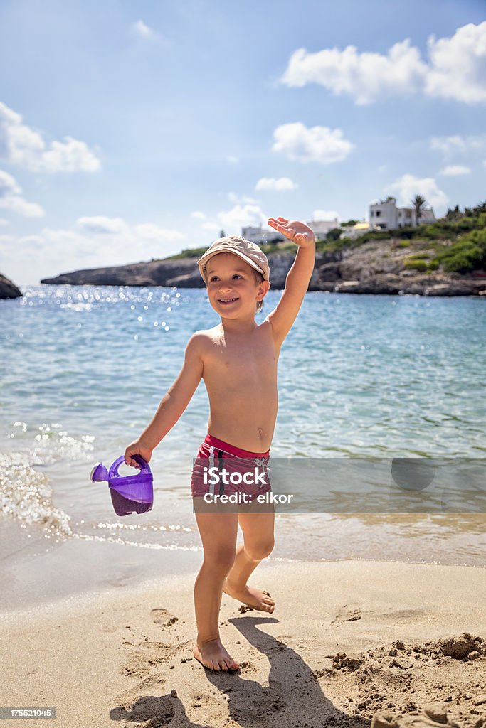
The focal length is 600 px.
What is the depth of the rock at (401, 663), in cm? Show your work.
Endpoints: (389, 661), (412, 666)
True size ≈ 7.8 cm
Size in pixels = √((412 - 389)² + (666 - 661)²) = 24 px
Depth = focal length × true size / size in pixels = 600 × 7.8 / 24 = 195.0 cm
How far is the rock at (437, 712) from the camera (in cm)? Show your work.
Endpoints: (424, 709), (448, 718)
True size ≈ 6.4 cm
Size in pixels = √((448 - 424)² + (718 - 709)²) = 26 px
Depth = focal length × true size / size in pixels = 600 × 6.4 / 26 = 147.7 cm
